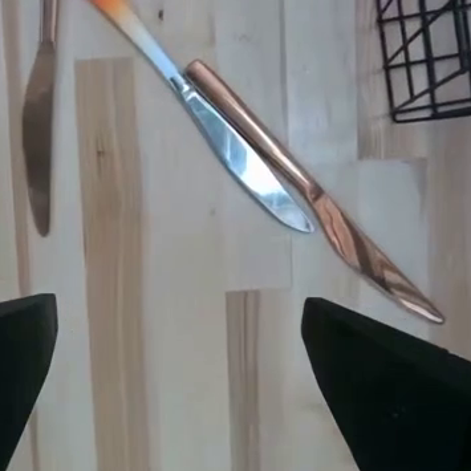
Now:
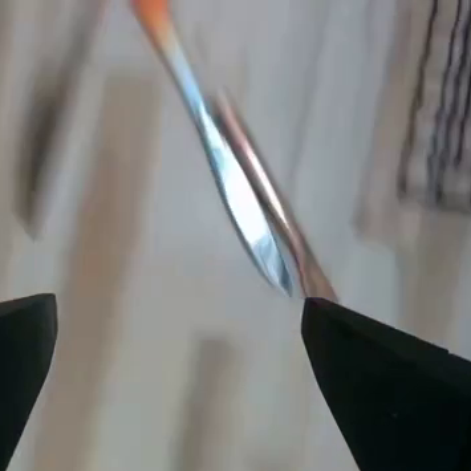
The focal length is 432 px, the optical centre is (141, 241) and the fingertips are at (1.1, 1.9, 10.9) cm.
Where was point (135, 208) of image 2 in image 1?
[138, 188]
